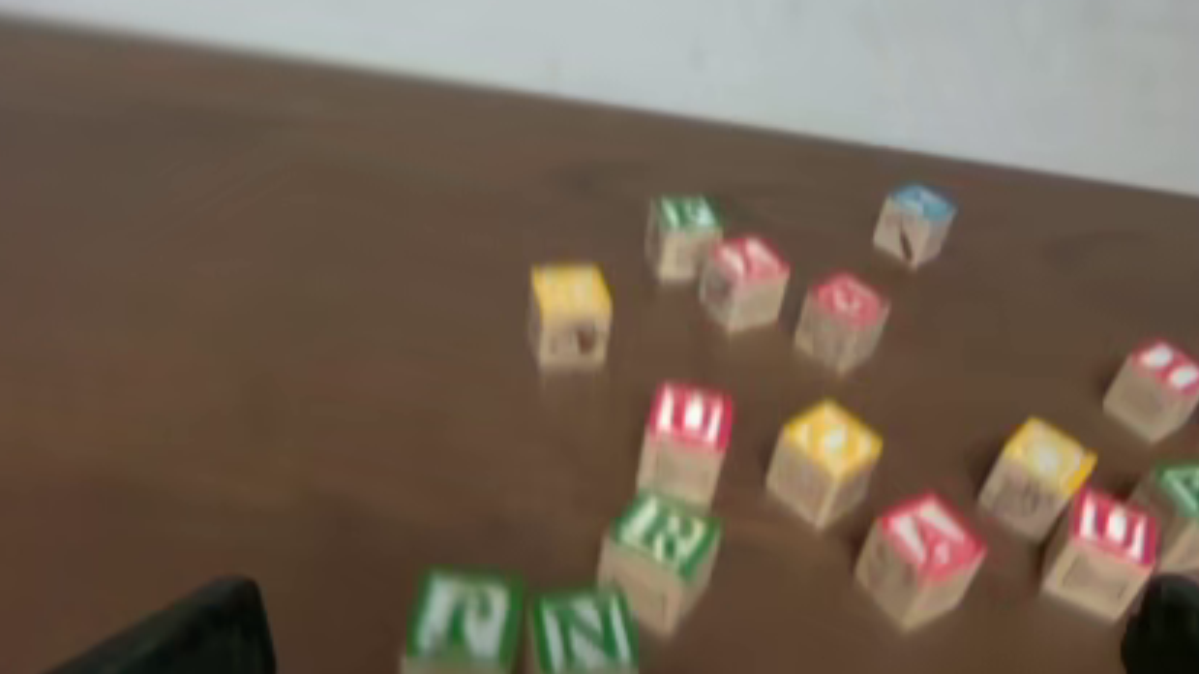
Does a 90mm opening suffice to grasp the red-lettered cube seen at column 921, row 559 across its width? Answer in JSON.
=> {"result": true}
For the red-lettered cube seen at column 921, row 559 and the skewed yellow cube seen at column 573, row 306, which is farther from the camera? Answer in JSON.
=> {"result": "skewed yellow cube"}
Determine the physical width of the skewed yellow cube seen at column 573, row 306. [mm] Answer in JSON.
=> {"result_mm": 33}
